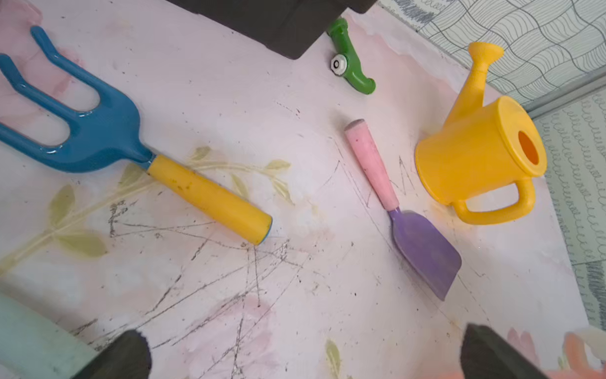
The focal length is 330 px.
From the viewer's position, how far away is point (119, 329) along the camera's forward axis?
0.220 metres

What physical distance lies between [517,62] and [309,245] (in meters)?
0.648

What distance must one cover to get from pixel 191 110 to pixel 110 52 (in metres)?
0.075

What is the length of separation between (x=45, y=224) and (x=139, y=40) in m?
0.159

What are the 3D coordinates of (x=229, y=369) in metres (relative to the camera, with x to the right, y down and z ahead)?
(-0.052, 0.119, 0.249)

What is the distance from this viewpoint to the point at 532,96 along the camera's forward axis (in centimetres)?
77.3

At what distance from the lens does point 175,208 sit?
25.9 cm

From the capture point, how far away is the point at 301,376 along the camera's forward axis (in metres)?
0.276

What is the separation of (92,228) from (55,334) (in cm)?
6.4

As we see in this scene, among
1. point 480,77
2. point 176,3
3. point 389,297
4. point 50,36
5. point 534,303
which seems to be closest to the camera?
point 50,36

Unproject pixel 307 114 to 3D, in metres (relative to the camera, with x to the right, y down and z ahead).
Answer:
(0.005, -0.079, 0.366)

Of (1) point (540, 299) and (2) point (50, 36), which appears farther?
(1) point (540, 299)

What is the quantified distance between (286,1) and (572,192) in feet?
2.445

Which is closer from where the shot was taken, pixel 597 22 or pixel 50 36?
pixel 50 36

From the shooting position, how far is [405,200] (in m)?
0.415

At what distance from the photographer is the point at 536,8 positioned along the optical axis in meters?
0.566

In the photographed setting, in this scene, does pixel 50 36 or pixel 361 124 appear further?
pixel 361 124

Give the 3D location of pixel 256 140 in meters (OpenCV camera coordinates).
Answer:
(-0.045, -0.045, 0.318)

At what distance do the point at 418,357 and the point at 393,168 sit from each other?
0.198 metres

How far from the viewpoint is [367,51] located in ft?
1.542

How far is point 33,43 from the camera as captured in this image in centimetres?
23.6

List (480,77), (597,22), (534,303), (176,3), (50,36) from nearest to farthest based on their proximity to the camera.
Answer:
(50,36) → (176,3) → (480,77) → (534,303) → (597,22)

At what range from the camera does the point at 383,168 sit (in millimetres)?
372
